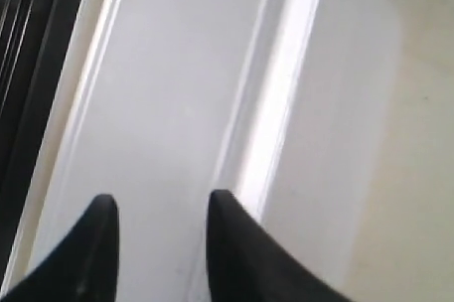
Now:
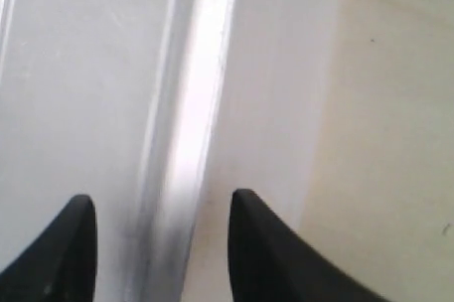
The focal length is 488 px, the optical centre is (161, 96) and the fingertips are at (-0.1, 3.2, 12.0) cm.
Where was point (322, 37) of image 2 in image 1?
[380, 92]
